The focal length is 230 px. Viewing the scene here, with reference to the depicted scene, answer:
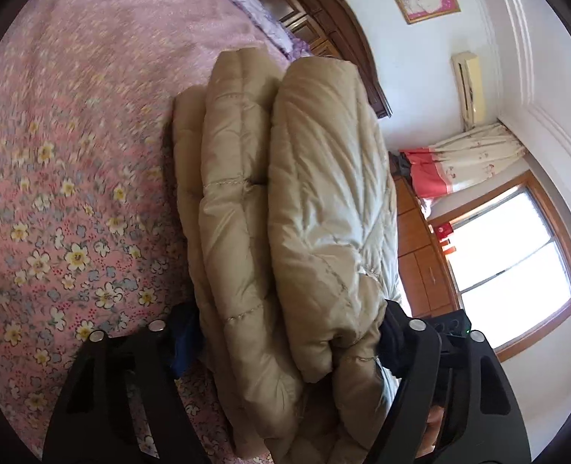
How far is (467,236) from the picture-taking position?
5.875ft

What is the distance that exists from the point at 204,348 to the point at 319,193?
0.253 ft

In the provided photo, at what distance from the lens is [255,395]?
0.063m

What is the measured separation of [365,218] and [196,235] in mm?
69

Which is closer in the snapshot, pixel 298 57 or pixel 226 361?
pixel 226 361

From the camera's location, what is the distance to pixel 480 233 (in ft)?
5.587

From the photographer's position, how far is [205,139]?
79mm

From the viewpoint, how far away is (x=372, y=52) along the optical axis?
1.323 m

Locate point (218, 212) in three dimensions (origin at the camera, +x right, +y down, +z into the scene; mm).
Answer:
(-22, -6, 73)

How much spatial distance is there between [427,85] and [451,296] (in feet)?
6.068

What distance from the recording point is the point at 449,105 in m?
1.617

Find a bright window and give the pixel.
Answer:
[515,261]

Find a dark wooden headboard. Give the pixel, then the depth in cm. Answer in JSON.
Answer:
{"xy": [328, 33], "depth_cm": 118.0}

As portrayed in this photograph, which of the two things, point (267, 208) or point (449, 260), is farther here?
point (449, 260)

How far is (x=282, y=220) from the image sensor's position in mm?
73

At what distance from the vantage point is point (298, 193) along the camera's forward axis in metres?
0.075

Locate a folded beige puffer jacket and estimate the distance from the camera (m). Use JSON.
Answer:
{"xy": [321, 194], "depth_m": 0.077}

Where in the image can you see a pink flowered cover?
(66,172)

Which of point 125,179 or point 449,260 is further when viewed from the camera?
point 449,260

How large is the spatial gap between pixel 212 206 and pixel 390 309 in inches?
3.24

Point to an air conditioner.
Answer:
(468,86)

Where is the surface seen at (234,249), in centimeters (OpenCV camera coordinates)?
(-1.6, 0.6, 7.2)
